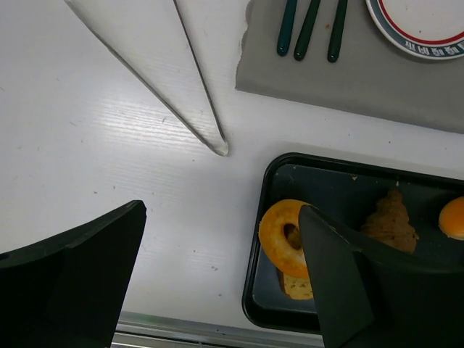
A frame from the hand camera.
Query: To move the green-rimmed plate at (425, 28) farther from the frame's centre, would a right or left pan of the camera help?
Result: left
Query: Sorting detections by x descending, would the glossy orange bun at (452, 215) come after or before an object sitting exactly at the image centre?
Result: before
